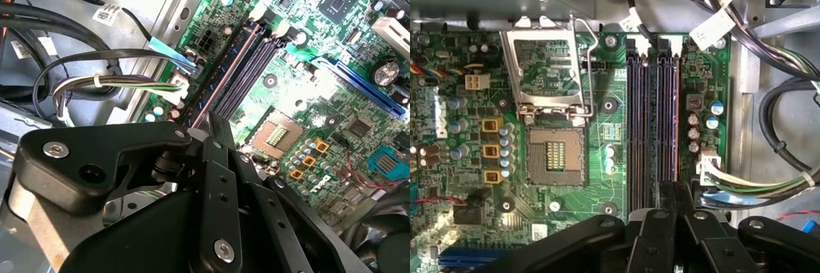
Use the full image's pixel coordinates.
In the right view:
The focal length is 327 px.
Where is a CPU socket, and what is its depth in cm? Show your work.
Position in the image: (556, 157)
Endpoints: (526, 157), (584, 157)
Size in the image = 584 − 526 = 58 px
Real size ≈ 4.1 cm
Depth = focal length × real size / size in the image = 327 × 4.1 / 58 = 23.1 cm
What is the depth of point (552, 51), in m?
0.223
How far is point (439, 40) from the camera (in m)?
0.227
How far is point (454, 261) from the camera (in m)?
0.231
